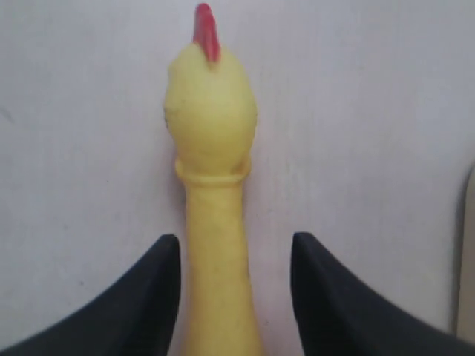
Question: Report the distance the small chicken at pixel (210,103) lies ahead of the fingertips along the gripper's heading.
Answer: Looks like 31 millimeters.

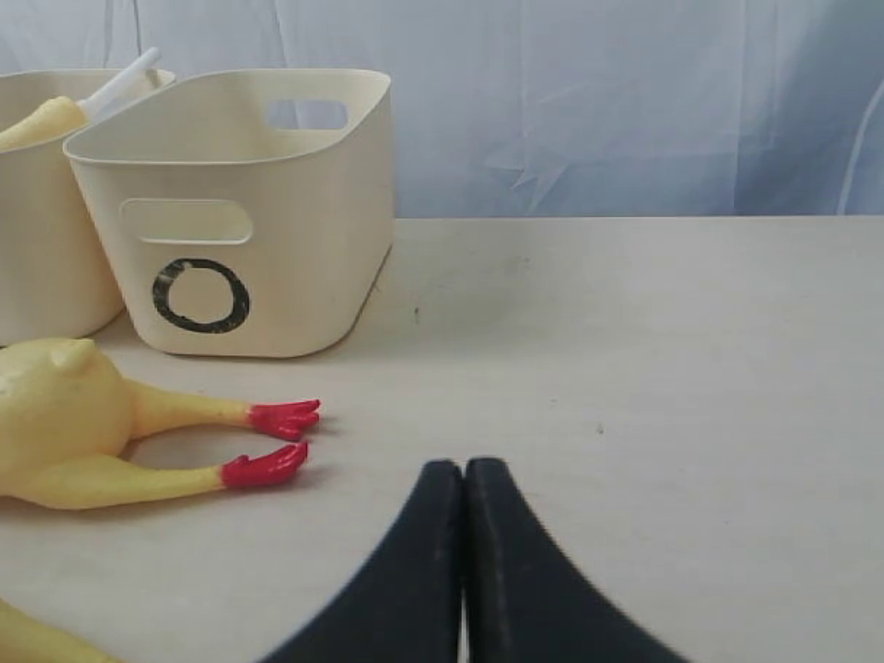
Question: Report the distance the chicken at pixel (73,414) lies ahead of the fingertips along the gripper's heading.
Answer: Looks like 225 millimeters.

